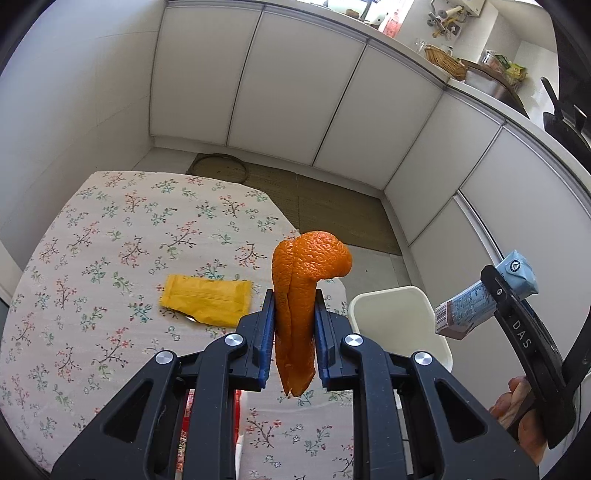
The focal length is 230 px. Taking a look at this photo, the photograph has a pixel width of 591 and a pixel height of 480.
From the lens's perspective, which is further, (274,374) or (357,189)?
(357,189)

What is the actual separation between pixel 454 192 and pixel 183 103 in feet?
3.682

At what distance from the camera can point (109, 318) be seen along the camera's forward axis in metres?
0.230

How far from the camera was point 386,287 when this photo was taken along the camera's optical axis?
0.810 meters

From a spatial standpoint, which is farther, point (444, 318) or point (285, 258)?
point (444, 318)

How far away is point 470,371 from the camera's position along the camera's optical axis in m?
0.431

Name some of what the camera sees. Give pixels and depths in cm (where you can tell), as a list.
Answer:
- yellow wrapper (207, 301): 29.7 cm
- white bin (403, 325): 49.5 cm
- floral-clothed counter (92, 266)

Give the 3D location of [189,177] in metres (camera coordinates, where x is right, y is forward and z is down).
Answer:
(-0.229, 0.445, -0.139)

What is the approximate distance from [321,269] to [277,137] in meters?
0.935

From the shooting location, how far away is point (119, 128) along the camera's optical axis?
0.582 m

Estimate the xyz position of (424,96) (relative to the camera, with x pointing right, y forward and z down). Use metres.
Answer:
(0.560, 0.720, -0.629)

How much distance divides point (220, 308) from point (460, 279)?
2.263ft

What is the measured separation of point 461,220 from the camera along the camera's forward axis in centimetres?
61.4

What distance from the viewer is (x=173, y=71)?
630 millimetres

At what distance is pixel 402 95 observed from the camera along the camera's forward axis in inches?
28.94

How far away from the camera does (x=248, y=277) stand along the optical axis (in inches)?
14.07

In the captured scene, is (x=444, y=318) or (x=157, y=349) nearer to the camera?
(x=444, y=318)

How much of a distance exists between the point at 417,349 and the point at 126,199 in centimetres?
71.7
